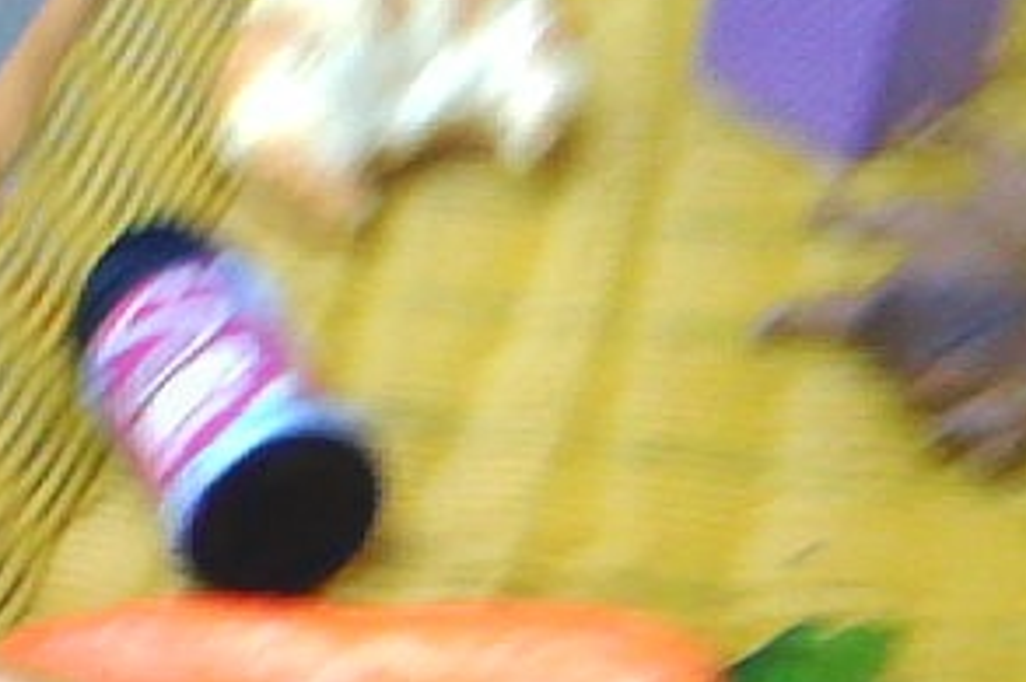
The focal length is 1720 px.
**Let me know the depth of the croissant near (390, 43).
A) 27.1 cm
B) 46.1 cm**
B)

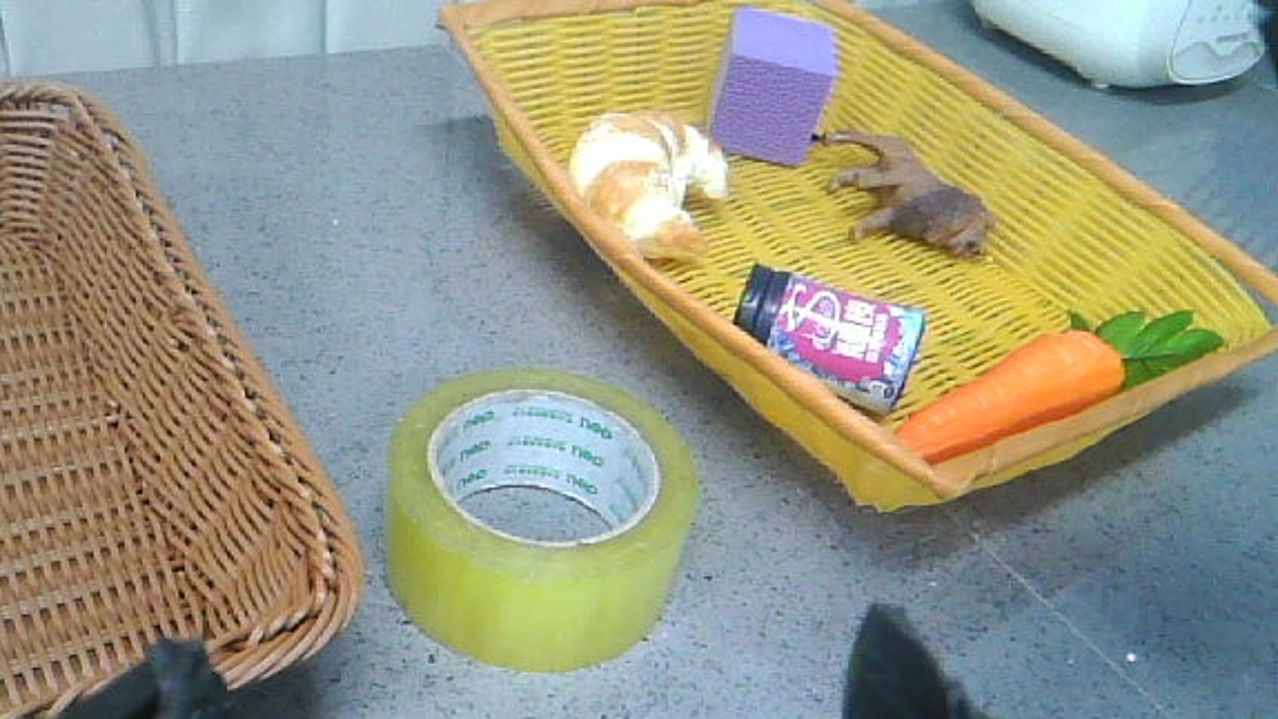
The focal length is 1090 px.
**Let me know the depth of the yellow basket near (1087, 239).
A) 87.1 cm
B) 58.6 cm
C) 129.5 cm**
B)

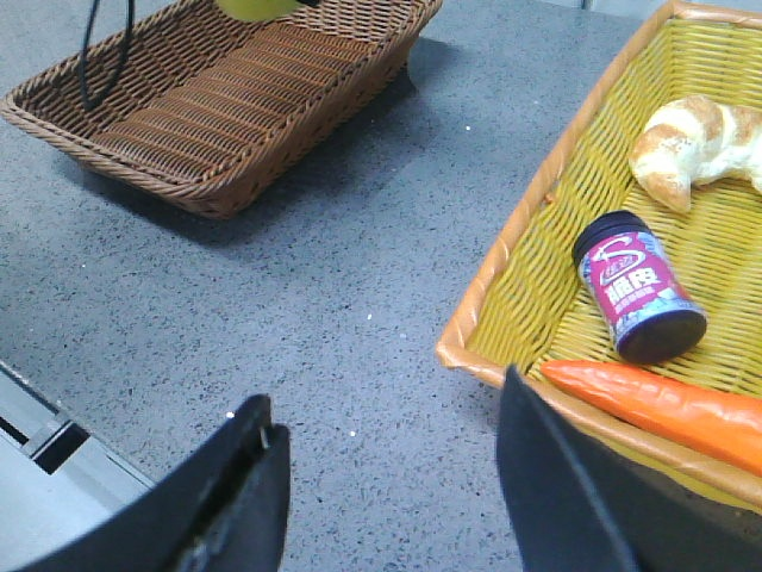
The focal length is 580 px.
**Let me know the depth of the yellow basket near (528, 312).
A) 56.4 cm
B) 11.7 cm
C) 19.8 cm
D) 33.4 cm**
D)

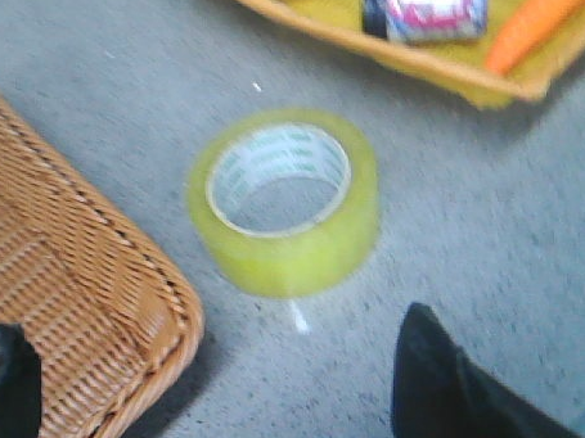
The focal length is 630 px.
**Let me know the depth of the small can.
A) 40.5 cm
B) 22.2 cm**
A)

